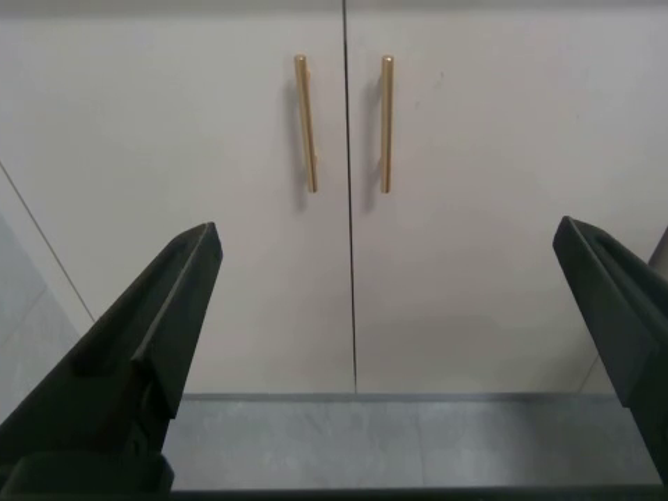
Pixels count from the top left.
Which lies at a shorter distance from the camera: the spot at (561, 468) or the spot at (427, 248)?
the spot at (427, 248)
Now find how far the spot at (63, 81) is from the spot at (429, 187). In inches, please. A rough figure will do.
15 inches
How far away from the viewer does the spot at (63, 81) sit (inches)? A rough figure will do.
17 inches
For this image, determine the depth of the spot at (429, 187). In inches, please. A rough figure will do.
19 inches
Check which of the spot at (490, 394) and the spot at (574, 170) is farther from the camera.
the spot at (490, 394)
